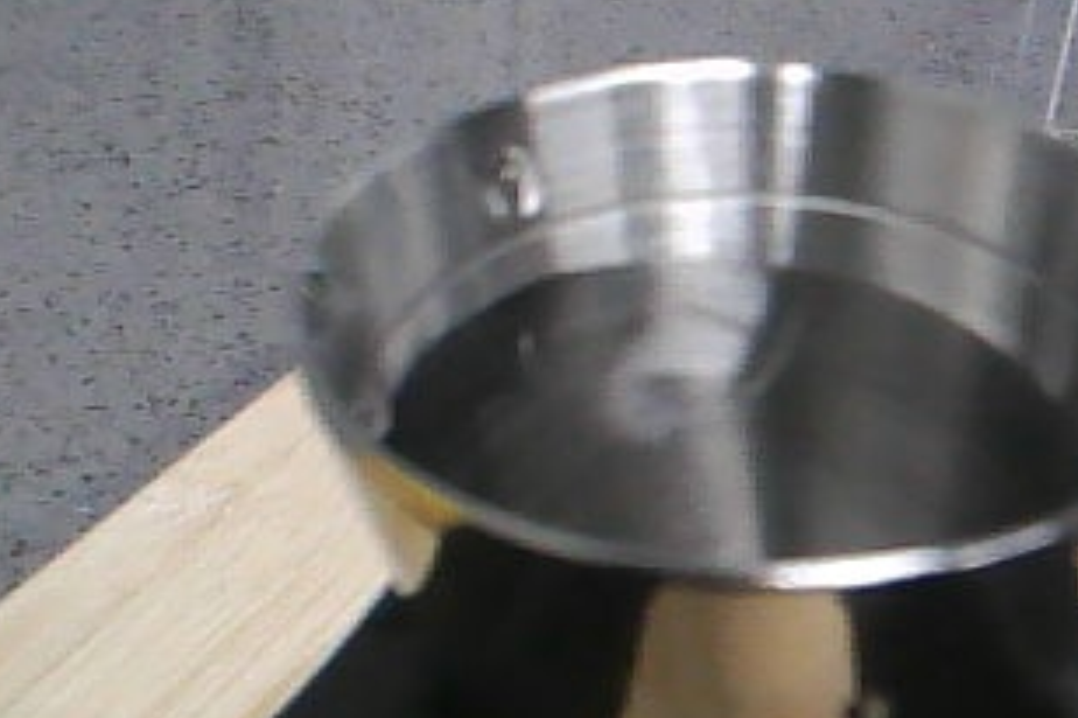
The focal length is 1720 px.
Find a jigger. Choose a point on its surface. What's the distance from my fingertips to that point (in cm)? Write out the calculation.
Where the fingertips would meet: at (734, 652), depth ≈ 11.6 cm
Jigger: at (733, 373), depth ≈ 11.0 cm
Forward = object depth - fingertip depth = 11.0 - 11.6 = -0.6 cm
Right of the fingertips ≈ 0.0 cm
Down from the fingertips ≈ -1.9 cm
Distance = sqrt(forward^2 + right^2 + down^2) = sqrt((-0.6)^2 + 0.0^2 + (-1.9)^2) = 2.0 cm
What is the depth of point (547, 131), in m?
0.104
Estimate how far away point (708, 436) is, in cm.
11.0
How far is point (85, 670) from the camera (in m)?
0.267
